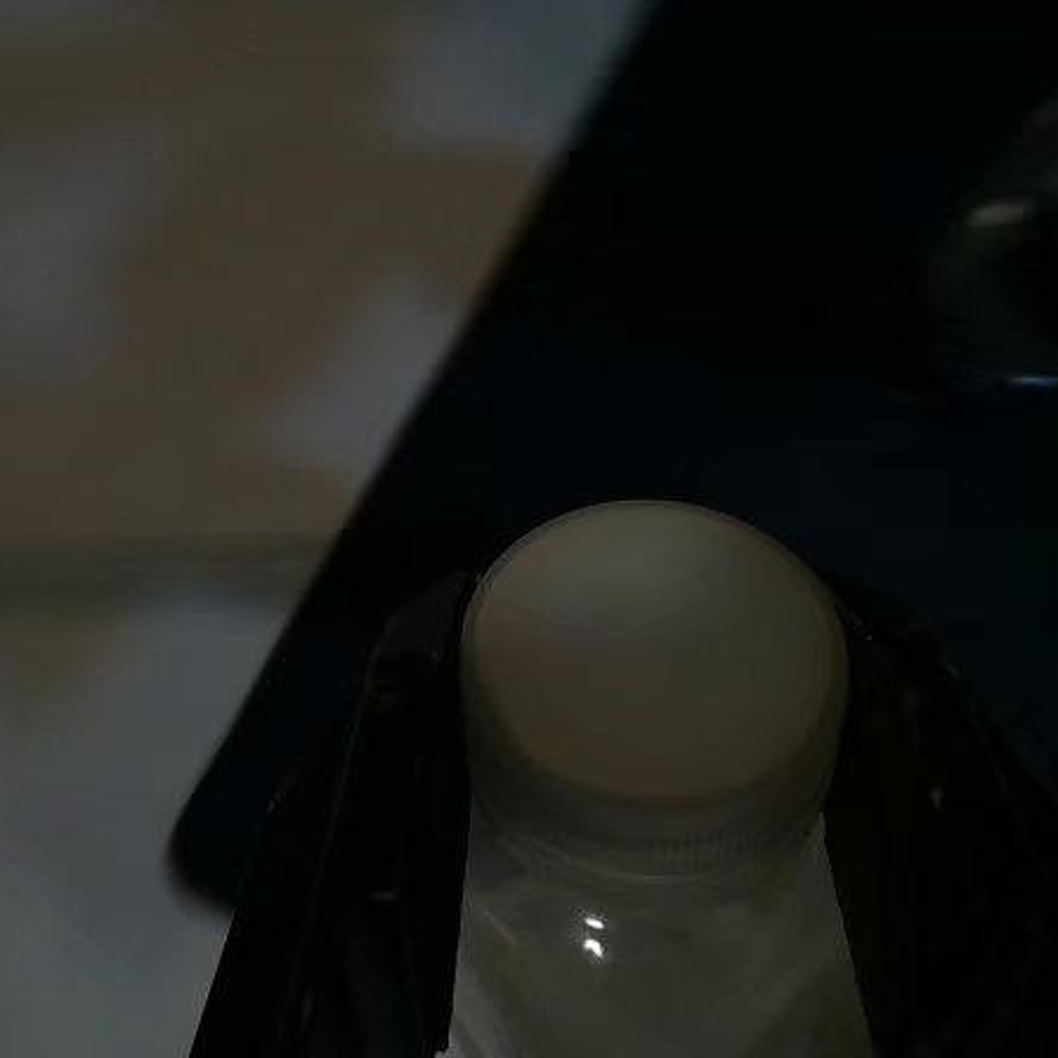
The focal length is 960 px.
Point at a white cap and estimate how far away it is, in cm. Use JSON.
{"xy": [655, 655], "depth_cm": 8.4}
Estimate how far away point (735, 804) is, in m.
0.077
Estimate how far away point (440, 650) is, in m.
0.084
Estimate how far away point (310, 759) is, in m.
0.074
